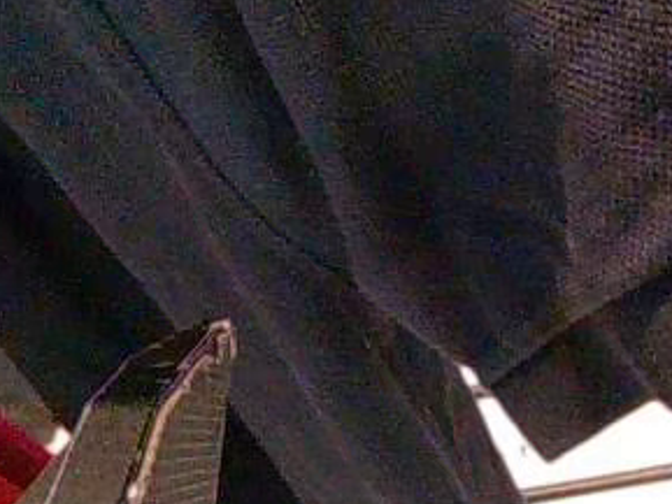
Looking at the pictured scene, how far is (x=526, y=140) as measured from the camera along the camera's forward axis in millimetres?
130

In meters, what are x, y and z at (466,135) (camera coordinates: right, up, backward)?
(0.019, 0.017, -0.136)

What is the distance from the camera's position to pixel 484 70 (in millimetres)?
124

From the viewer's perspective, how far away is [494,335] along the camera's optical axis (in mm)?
167

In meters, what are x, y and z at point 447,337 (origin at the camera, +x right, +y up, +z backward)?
(0.020, -0.015, -0.170)

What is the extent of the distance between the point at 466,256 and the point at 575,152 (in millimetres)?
37

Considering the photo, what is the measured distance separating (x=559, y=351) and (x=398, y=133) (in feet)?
0.179

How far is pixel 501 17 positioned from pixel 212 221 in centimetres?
8.2

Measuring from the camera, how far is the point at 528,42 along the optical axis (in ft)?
0.379

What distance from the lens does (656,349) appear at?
0.451 ft

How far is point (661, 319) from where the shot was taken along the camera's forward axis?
0.439ft

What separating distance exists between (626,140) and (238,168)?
7.0cm

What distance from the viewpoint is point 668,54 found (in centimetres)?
10.6

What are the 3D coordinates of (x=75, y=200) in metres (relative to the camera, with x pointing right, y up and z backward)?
(-0.054, 0.011, -0.199)

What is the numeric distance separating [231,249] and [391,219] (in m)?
0.044

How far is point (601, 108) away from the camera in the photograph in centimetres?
11.5

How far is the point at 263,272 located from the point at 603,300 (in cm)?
7.1

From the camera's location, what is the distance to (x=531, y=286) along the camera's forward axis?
15.4cm
